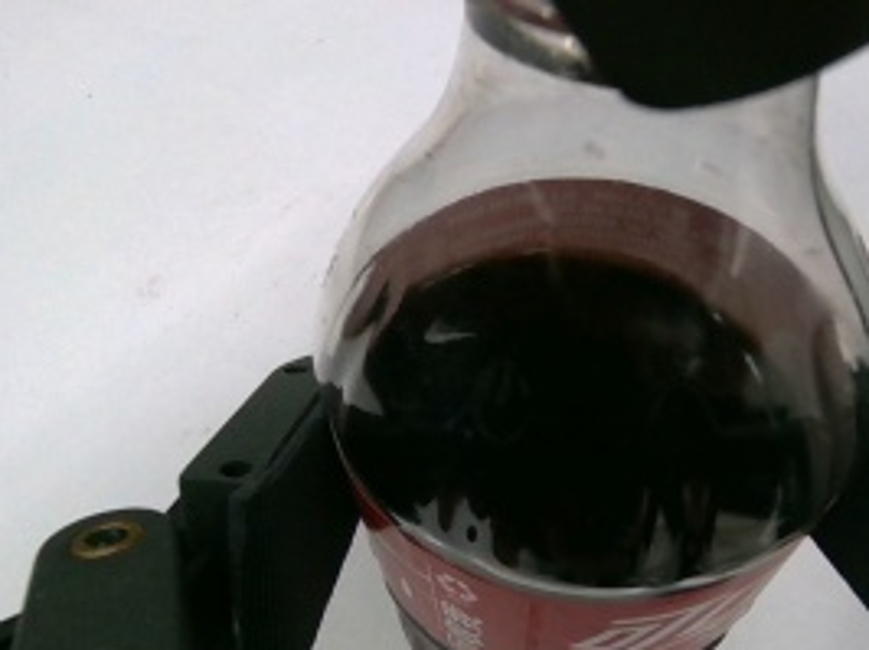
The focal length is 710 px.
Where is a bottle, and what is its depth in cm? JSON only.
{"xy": [599, 357], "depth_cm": 6.6}
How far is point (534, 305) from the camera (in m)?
0.066
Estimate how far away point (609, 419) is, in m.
0.067
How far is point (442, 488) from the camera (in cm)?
7.2
